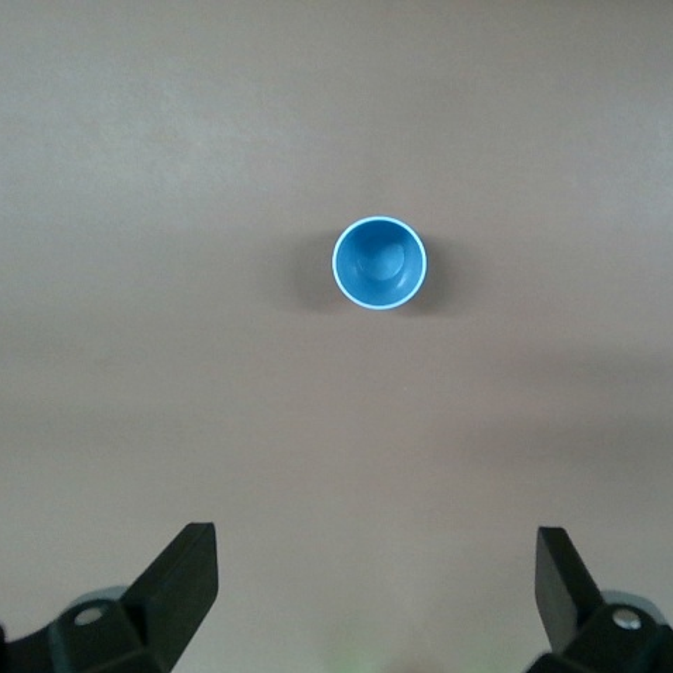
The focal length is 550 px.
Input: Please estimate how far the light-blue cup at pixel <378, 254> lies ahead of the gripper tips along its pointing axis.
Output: In the pointing direction, the distance still to close between the jaws and the light-blue cup at pixel <378, 254> is 408 millimetres.
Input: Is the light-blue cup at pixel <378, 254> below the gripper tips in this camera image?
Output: No.
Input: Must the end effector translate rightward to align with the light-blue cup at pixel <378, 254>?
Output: no
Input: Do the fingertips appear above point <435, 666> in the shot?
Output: Yes.
